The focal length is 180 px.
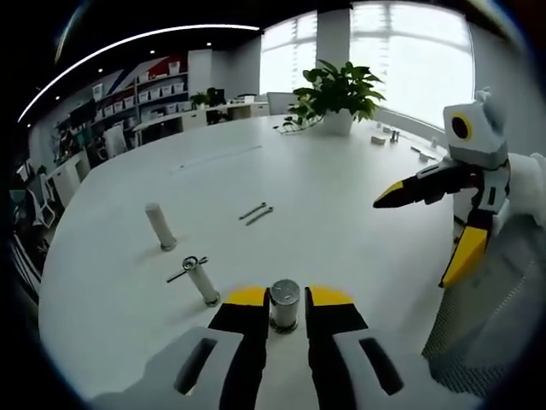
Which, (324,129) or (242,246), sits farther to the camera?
(324,129)

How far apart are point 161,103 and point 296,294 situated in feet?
18.149

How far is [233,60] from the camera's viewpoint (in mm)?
3897

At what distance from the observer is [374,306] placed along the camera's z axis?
0.154 m

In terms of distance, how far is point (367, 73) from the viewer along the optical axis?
1.805 feet

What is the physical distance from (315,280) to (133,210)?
350mm

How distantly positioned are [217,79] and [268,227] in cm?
579.1

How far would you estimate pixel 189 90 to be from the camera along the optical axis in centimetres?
377.9

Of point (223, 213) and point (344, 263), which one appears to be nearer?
point (344, 263)

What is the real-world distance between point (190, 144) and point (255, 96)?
370.3cm

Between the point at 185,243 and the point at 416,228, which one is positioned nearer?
the point at 185,243

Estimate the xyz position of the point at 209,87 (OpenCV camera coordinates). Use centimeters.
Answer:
(-218.3, -352.6, 409.3)

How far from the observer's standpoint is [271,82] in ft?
10.874

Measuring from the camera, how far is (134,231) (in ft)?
0.725

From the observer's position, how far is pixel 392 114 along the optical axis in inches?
70.33

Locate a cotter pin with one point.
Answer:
(184, 270)

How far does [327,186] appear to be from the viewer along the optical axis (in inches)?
13.80

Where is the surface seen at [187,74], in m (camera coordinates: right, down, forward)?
(-2.702, -3.722, 3.465)
